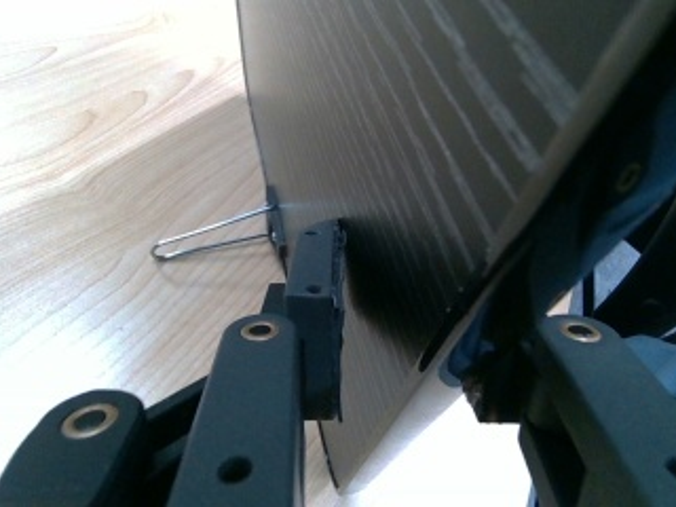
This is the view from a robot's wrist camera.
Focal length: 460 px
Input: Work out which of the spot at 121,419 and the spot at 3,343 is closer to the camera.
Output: Looks like the spot at 121,419.
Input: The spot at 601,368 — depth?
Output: 6.7 cm or so.
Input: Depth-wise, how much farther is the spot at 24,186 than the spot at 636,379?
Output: 18.6 cm more distance.
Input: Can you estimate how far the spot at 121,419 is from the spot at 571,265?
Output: I get 6.3 cm.
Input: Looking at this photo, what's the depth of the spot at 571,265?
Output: Roughly 6.0 cm from the viewpoint.
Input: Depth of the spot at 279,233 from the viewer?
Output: About 27.3 cm.
